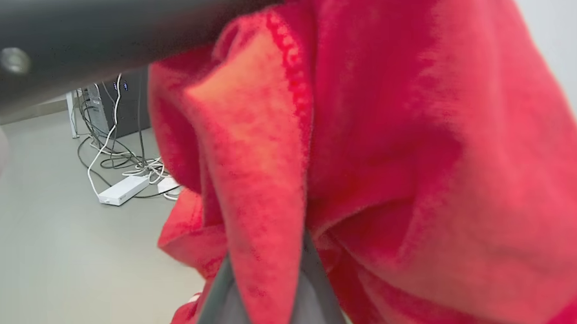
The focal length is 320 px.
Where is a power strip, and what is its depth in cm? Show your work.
Position in the image: (132, 185)
Endpoints: (103, 203), (147, 176)
Apparent size = √((147 − 103)² + (203 − 176)²) = 52 px
True size ≈ 21.5 cm
Depth = focal length × true size / apparent size = 320 × 21.5 / 52 = 132.3 cm
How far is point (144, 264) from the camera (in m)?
0.895
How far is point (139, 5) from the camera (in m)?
0.068
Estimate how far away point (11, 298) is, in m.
0.793
